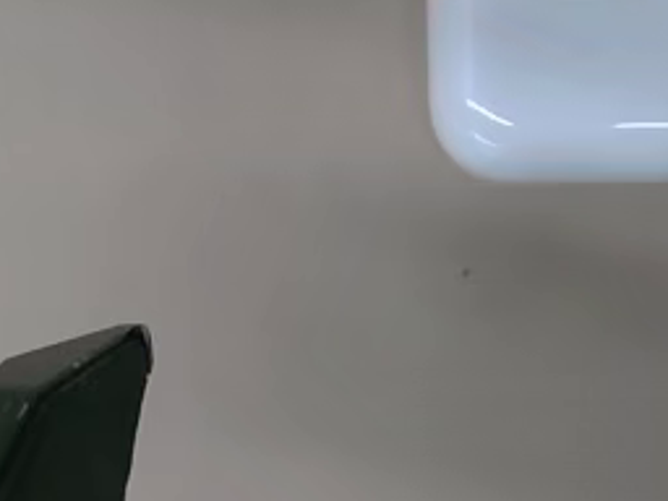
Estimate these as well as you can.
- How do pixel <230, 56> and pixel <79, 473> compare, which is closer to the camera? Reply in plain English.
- The closer one is pixel <79, 473>.
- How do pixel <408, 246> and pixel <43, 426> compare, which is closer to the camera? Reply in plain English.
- The closer one is pixel <43, 426>.
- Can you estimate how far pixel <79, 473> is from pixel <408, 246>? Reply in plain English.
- Approximately 9.2 cm.
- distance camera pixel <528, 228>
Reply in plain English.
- That's 16.4 cm.
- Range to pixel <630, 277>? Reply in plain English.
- I'd estimate 15.9 cm.
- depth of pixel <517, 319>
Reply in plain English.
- 16.2 cm from the camera.
